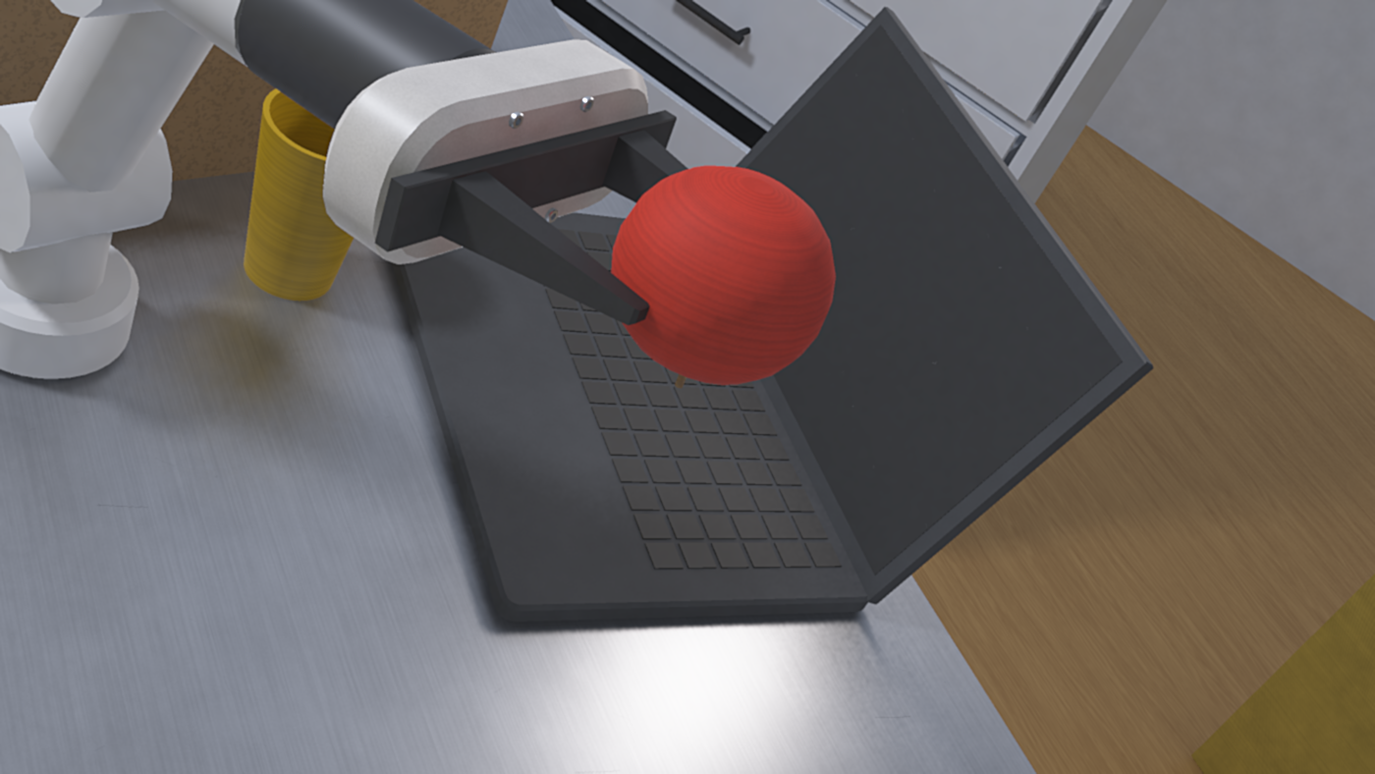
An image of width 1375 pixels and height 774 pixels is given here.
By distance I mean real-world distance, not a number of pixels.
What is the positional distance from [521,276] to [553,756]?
0.32m

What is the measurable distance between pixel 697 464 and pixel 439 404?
5.54 inches

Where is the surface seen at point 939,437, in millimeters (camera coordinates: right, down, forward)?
(130, 26, 795)

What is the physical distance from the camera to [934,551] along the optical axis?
783 millimetres

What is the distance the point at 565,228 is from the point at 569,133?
464mm

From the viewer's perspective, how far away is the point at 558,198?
47.9 centimetres

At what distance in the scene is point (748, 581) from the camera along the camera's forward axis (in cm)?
77.2

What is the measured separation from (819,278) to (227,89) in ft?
1.66

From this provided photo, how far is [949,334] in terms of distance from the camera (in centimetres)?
81.0

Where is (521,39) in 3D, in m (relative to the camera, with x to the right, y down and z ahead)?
(-0.120, -0.250, 1.110)

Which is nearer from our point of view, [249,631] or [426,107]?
[426,107]

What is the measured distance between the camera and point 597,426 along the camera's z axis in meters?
0.81

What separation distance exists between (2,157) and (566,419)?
0.983 ft

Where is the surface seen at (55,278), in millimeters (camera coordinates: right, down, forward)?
(-281, -48, 685)

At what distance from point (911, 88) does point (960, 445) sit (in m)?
0.22

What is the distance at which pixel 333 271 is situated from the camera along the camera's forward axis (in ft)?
2.67

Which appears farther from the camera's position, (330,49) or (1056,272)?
(1056,272)

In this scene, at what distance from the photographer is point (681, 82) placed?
1.93 m

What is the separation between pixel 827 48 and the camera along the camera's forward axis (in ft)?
5.36

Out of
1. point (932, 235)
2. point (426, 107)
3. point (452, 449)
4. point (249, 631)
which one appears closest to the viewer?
point (426, 107)

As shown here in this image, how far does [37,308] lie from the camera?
0.69 meters

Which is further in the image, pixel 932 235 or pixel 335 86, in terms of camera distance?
pixel 932 235

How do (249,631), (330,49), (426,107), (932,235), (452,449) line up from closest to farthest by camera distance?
(426,107)
(330,49)
(249,631)
(452,449)
(932,235)
